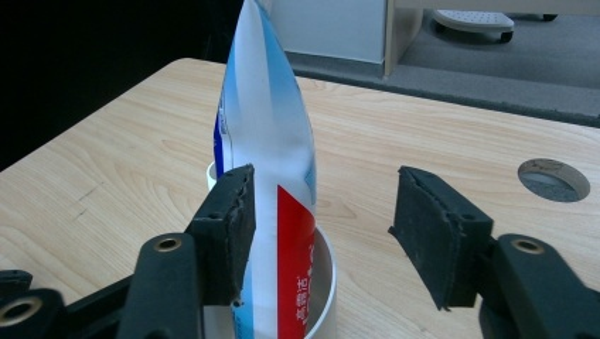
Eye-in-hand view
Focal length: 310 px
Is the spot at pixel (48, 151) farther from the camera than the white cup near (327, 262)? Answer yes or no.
Yes
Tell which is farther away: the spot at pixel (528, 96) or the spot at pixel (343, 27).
spot at pixel (343, 27)
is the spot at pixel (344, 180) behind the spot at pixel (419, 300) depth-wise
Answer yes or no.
Yes
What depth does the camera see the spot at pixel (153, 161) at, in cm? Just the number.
35
